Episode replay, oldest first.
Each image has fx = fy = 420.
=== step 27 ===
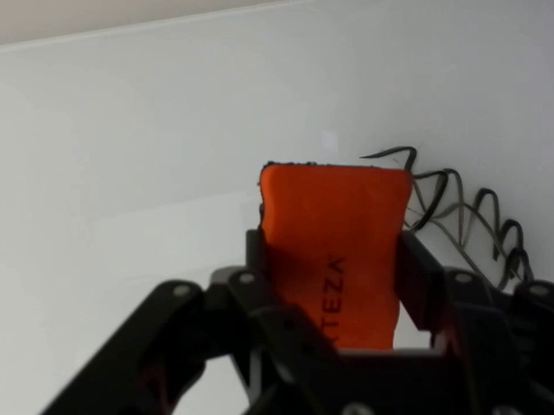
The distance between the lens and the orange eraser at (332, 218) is 6.0 inches.
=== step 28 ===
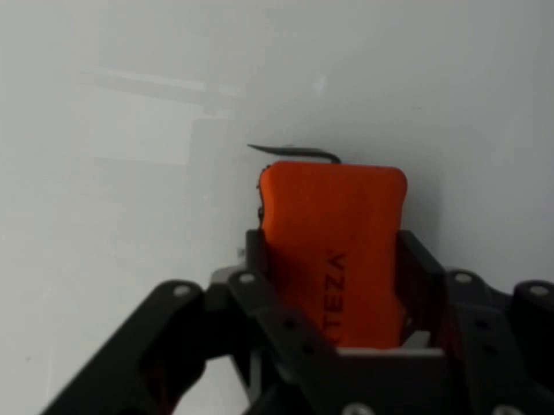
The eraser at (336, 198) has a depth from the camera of 6.3 inches.
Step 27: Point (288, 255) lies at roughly 5.9 inches from the camera.
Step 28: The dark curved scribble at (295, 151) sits 7.3 inches from the camera.
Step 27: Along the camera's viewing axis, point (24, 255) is 11.3 inches out.
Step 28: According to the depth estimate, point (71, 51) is 6.7 inches from the camera.
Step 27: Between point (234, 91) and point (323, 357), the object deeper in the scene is point (234, 91).
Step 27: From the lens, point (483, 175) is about 12.2 inches away.
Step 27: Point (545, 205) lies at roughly 12.1 inches from the camera.
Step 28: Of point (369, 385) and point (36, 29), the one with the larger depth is point (36, 29).
